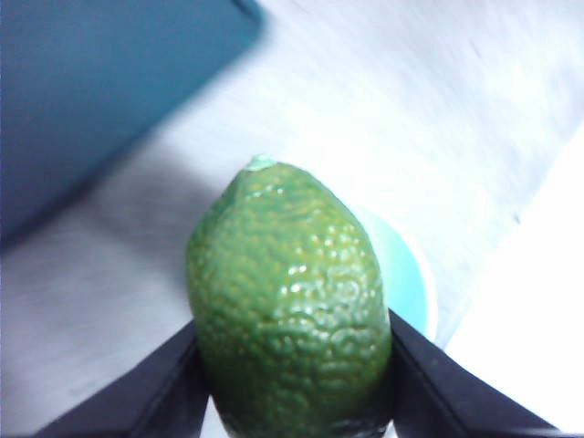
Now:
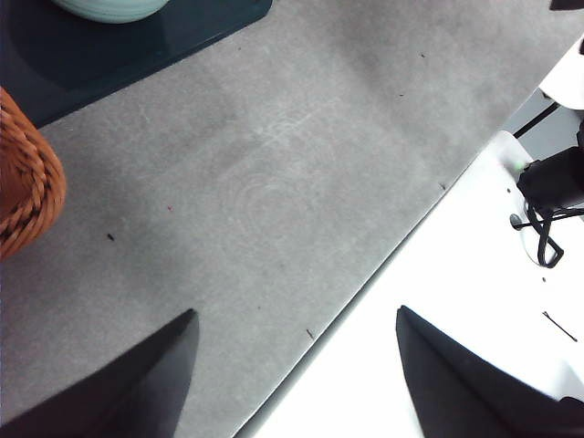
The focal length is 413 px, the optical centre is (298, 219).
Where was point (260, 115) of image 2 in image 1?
hidden
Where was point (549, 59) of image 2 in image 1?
out of view
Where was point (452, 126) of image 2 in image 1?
[521, 133]
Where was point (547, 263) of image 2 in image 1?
out of view
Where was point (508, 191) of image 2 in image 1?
out of view
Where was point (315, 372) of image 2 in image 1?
out of view
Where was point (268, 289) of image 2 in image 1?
hidden
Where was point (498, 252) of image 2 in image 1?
out of view
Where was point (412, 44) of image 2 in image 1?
[458, 32]
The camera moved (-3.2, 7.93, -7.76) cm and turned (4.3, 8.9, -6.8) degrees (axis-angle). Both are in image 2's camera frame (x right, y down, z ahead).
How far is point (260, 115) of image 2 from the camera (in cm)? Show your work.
Match in image 1: hidden, so can't triangulate
Estimated depth: about 35.7 cm
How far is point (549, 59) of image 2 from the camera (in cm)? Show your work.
Match in image 1: out of view, so can't triangulate
Estimated depth: about 62.4 cm
